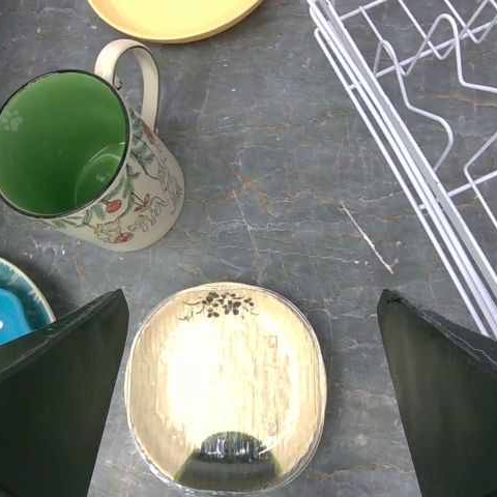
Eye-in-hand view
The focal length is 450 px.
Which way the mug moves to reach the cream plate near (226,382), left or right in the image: right.
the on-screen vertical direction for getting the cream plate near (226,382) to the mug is up
